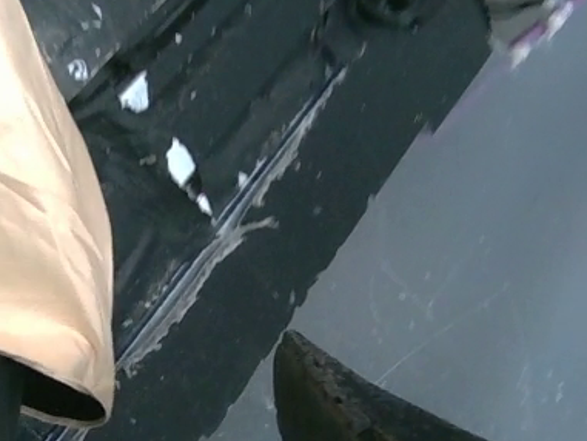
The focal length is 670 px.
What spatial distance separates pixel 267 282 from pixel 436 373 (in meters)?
0.137

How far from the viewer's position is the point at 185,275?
0.783ft

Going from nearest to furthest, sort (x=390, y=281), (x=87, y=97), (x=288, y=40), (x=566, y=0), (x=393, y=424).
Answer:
(x=393, y=424) → (x=87, y=97) → (x=288, y=40) → (x=390, y=281) → (x=566, y=0)

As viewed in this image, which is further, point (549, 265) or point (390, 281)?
point (549, 265)

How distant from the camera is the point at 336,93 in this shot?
0.287 m

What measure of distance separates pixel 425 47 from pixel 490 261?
0.417 feet

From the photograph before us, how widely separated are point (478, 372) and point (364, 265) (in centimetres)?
12.4

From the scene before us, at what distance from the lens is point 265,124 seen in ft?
0.860

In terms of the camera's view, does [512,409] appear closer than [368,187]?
No

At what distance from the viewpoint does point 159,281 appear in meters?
0.232

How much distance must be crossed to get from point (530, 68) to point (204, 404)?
0.264 m

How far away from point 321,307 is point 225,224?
67mm

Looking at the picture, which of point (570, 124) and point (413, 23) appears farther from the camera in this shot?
point (570, 124)

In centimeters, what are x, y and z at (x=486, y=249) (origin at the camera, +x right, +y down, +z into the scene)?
(10.0, 1.6, 38.4)

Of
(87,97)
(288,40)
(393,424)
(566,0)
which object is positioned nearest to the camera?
(393,424)

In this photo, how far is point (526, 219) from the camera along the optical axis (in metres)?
0.412

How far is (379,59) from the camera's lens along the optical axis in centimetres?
30.6

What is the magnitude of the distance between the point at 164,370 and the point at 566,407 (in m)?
0.339

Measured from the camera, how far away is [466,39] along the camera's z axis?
350 millimetres

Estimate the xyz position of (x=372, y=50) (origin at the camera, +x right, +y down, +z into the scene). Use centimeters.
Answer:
(3.1, -7.2, 30.1)

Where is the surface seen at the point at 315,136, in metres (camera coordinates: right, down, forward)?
(0.007, -0.034, 0.280)

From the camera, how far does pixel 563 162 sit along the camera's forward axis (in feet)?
1.431

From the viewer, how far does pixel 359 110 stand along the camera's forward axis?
0.299m
